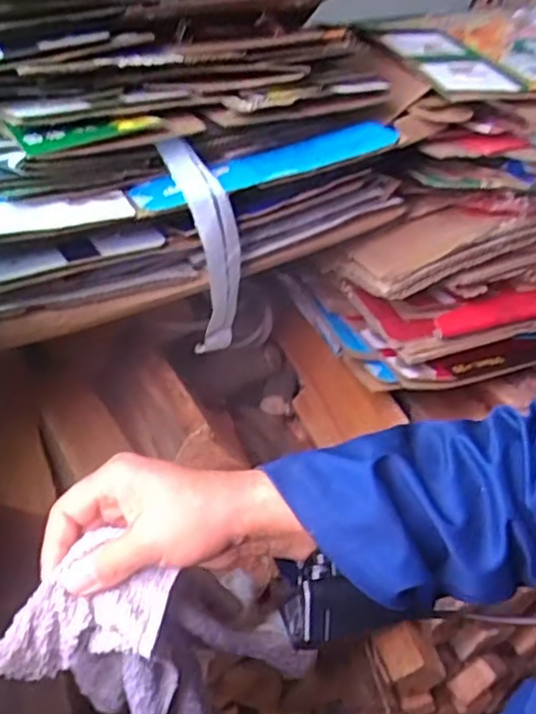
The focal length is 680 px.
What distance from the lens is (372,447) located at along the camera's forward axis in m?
0.381

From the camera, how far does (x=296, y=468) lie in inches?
15.05

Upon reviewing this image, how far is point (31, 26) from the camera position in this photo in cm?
54.8

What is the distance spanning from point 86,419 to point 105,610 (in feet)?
1.147

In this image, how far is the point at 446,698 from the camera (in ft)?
3.344

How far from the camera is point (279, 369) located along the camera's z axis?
97.3 cm

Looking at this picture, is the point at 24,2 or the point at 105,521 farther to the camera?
the point at 24,2

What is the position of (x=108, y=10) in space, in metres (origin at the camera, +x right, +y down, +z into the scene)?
(-0.134, -0.292, 0.551)

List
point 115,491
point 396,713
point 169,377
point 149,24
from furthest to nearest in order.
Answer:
point 396,713 → point 169,377 → point 149,24 → point 115,491

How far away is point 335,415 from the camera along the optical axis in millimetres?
854

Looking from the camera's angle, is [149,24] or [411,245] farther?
[411,245]

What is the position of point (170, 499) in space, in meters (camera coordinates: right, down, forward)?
(-0.052, 0.075, 0.367)

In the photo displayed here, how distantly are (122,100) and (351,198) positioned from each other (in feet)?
0.774

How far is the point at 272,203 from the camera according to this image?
2.014 feet

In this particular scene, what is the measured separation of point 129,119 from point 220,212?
0.362 ft

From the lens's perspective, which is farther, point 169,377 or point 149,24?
point 169,377

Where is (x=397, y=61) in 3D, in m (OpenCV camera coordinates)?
(0.137, -0.314, 0.708)

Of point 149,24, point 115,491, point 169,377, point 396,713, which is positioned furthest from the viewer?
point 396,713

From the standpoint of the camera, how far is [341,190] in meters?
0.643

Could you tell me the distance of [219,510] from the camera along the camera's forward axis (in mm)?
364

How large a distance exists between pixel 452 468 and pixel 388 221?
391 mm

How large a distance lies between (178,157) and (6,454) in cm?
31.2

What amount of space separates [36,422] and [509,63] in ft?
2.021
